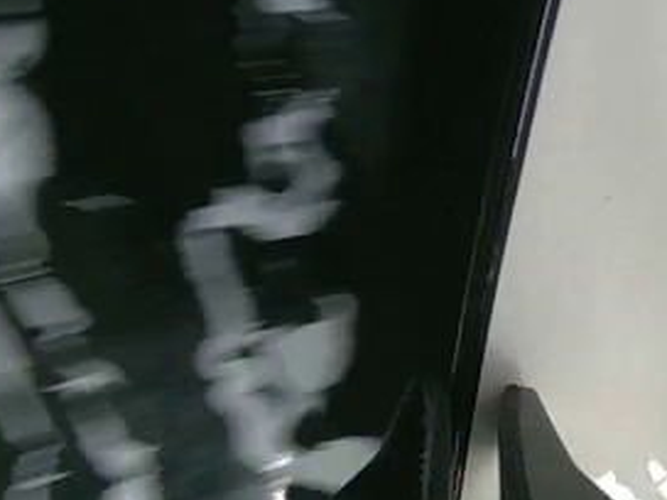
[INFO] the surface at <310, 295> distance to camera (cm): 16.1
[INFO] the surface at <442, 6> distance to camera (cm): 14.7
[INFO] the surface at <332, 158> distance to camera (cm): 15.1
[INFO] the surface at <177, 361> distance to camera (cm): 15.8
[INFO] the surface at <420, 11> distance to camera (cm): 14.5
